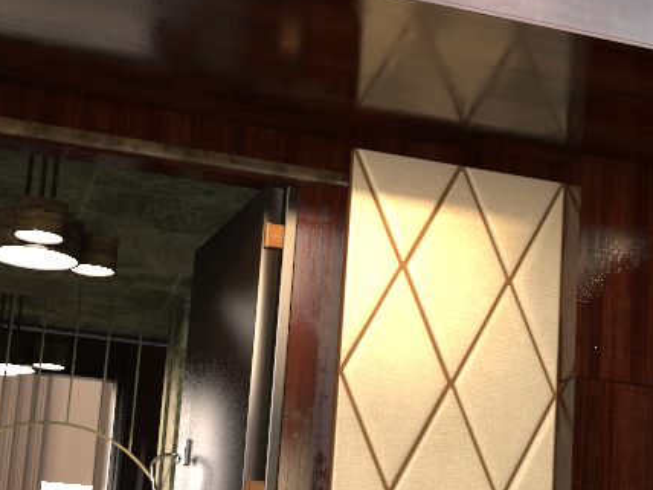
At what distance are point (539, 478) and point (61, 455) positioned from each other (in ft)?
7.24

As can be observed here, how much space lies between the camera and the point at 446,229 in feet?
11.7

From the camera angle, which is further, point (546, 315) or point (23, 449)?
point (23, 449)

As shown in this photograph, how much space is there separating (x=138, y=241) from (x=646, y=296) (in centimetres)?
209

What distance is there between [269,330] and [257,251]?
0.73 feet

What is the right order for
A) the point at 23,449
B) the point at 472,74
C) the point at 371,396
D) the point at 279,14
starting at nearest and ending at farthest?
the point at 279,14 < the point at 472,74 < the point at 371,396 < the point at 23,449

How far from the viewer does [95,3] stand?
118 inches

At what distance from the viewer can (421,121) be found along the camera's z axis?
3.50 m

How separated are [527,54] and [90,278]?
244 cm

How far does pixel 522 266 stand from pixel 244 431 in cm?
85

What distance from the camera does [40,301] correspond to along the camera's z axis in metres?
5.16

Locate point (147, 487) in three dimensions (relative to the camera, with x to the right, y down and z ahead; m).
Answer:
(-0.68, 0.91, 5.09)

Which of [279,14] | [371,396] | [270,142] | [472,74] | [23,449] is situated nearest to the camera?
[279,14]

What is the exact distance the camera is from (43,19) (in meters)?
3.09

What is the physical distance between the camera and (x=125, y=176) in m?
4.43

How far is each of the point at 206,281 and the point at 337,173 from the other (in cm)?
70

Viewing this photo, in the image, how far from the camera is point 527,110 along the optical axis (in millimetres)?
3371

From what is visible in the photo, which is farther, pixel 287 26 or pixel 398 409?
pixel 398 409

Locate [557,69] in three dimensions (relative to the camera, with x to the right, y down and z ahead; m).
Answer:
(0.53, -0.40, 3.12)

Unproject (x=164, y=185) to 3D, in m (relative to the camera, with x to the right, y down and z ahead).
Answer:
(-0.53, -0.19, 4.50)

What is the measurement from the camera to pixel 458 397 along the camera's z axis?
346 centimetres

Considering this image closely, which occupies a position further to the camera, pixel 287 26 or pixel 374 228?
pixel 374 228

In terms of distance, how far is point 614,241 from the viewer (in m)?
3.58
